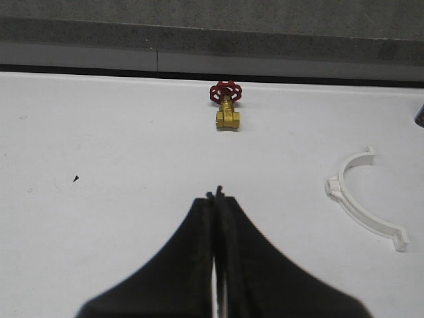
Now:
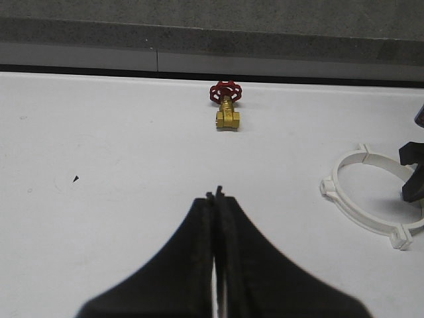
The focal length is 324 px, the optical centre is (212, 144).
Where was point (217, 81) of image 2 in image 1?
[217, 81]
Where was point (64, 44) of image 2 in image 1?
[64, 44]
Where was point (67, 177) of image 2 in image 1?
[67, 177]
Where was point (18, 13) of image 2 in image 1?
[18, 13]
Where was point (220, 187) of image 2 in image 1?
[220, 187]
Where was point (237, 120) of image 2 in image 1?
[237, 120]
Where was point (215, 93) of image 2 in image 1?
[215, 93]
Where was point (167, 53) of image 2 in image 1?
[168, 54]
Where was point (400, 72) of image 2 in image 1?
[400, 72]
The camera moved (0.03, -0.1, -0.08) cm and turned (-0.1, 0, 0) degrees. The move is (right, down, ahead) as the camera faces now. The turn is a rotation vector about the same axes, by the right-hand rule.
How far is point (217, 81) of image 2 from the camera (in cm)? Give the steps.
Same point in image 1: (217, 81)
Lens distortion: small
Corrected for the turn = (217, 81) rotated by (0.1, 0, 0) degrees = (217, 80)
Parallax in y = 80 − 81 = -1 px, too small to triangulate
Estimated depth ≈ 59.2 cm
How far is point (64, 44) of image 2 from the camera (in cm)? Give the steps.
Same point in image 1: (64, 44)
Lens distortion: small
Corrected for the turn = (64, 44) rotated by (0.1, 0, 0) degrees = (64, 43)
Parallax in y = 43 − 44 = -1 px, too small to triangulate
Estimated depth ≈ 53.2 cm
